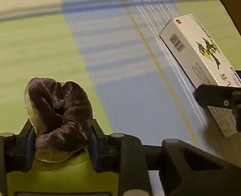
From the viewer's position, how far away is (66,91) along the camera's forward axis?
14.2 cm

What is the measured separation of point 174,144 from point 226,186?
0.036m

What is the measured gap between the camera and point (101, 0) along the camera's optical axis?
0.240 m

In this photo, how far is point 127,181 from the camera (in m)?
0.075

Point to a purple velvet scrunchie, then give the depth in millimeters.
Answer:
(59, 109), 141 millimeters

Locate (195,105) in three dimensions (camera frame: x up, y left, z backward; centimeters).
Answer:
(-0.9, -7.3, -23.5)

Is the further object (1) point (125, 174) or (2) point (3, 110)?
(2) point (3, 110)

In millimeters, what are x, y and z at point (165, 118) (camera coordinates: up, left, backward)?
(-18, -39, -216)

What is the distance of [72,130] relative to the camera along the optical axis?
0.133m

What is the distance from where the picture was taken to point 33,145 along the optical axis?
0.123m

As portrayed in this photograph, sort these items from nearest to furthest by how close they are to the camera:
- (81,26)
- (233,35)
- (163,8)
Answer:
1. (81,26)
2. (163,8)
3. (233,35)

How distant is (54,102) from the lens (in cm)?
13.9

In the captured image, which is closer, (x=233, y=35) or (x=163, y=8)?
(x=163, y=8)

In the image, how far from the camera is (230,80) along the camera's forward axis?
9.05 inches

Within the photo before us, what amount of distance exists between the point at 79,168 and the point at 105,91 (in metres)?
0.066

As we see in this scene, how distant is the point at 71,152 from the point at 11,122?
0.187 ft

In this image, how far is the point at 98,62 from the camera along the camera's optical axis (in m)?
0.212

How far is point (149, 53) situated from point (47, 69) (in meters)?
0.100
